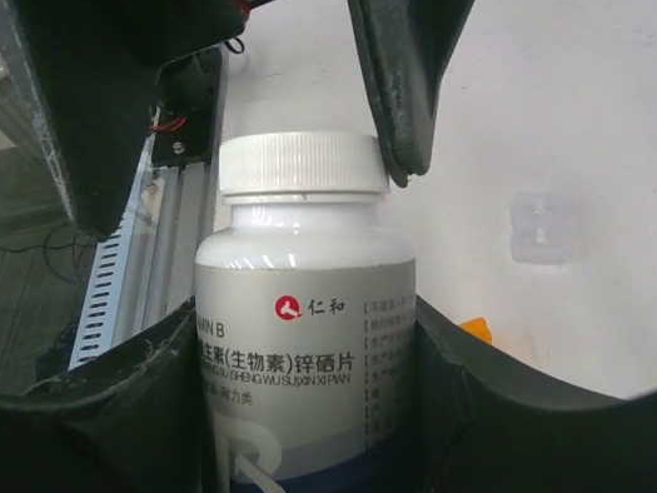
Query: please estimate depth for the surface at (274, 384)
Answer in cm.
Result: 9.0 cm, roughly.
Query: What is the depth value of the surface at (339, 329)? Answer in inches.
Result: Around 3.6 in.
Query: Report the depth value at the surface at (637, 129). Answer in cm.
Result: The depth is 45.7 cm.
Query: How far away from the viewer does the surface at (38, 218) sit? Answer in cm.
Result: Depth: 55.2 cm.
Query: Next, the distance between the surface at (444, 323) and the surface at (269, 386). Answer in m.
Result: My estimate is 0.044 m.
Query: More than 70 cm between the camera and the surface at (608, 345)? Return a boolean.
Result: false
